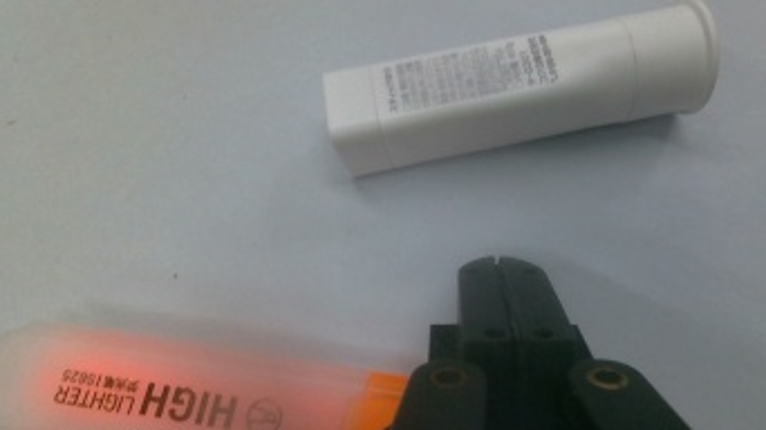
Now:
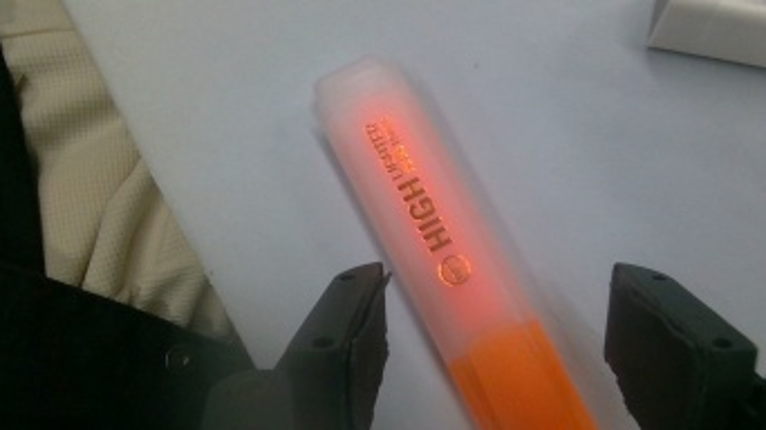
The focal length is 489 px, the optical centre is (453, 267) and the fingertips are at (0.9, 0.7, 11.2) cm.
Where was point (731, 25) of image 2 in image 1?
[409, 134]
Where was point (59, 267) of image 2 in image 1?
out of view
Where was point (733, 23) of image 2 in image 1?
[409, 132]
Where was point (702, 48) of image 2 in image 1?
[401, 161]
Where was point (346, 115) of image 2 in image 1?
[24, 408]
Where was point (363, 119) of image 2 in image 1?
[46, 395]
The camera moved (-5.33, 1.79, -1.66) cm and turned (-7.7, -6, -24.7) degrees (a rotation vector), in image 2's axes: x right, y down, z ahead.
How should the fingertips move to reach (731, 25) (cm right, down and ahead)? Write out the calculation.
In image 1: (409, 134)
Lens distortion: small
With the camera's turn undone = (409, 134) rotated by (7.7, 6, 24.7) degrees = (535, 66)
Shift in x = 535 - 731 = -196 px
Pixels from centre = 535 - 453 = 82 px
Depth = (focal length * move right - pixels from centre * move ahead) / shift = (489 * (-5.33) - 82 * (-1.66)) / (-196) = (-2606.37 - (-136.12)) / (-196) = -2470.25 / (-196) = 12.6 cm
Right of the camera = (x - centre x) * depth / focal length = (731 - 453) * 12.6 / 489 = 7.2 cm
Down from the camera = (y - centre y) * depth / focal length = (25 - 267) * 12.6 / 489 = -6.2 cm
Offset = (right, down, depth) - fingertips = (7.2, -6.2, 12.6) - (0.9, 0.7, 11.2) = (6.3, -6.9, 1.4) cm
If I closed now, would that point be between the fingertips? no
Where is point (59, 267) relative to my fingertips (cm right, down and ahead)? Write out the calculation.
In image 1: out of view, so can't triangulate
Estimated depth ≈ 23.6 cm
Right of the camera ≈ -19.3 cm
Down from the camera ≈ 0.0 cm
Offset = (right, down, depth) - fingertips = (-19.3, 0.0, 23.6) - (0.9, 0.7, 11.2) = (-20.2, -0.7, 12.4) cm
If I closed now, would that point be between the fingertips? no
